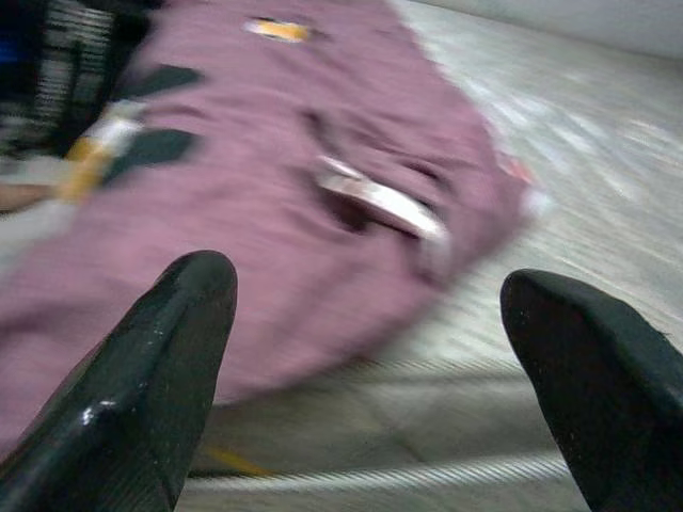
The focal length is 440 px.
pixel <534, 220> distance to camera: 16.5 inches
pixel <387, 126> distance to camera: 13.5 inches
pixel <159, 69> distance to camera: 19.1 inches
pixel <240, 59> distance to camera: 20.9 inches
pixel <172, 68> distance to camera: 19.1 inches
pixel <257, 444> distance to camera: 8.9 inches
